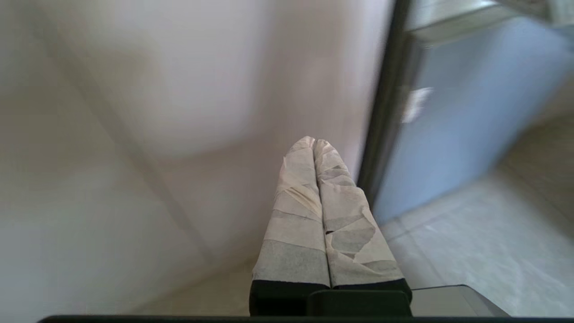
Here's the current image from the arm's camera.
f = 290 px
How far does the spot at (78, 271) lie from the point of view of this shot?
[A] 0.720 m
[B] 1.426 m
[A] 0.720 m
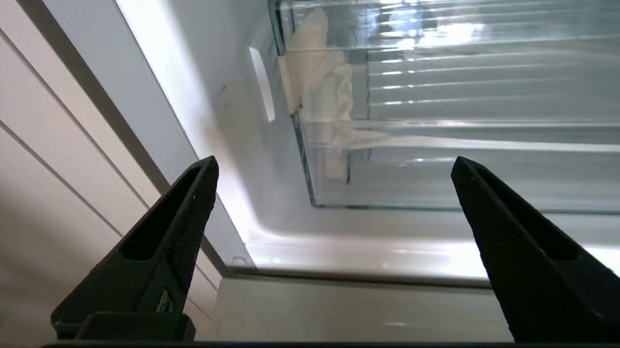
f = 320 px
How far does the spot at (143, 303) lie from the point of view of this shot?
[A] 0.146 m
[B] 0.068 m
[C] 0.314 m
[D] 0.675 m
[B] 0.068 m
